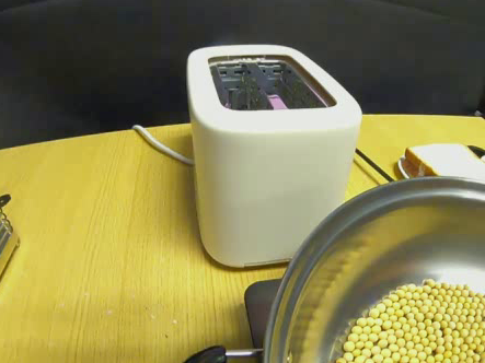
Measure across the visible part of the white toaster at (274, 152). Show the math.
True size ≈ 11.8 cm
Opposite edges: (194, 159), (355, 146)
Apparent size = √((355 − 194)² + (159 − 146)²) = 162 px
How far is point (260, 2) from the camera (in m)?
0.500
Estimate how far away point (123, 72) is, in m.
0.548
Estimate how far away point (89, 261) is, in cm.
32.8
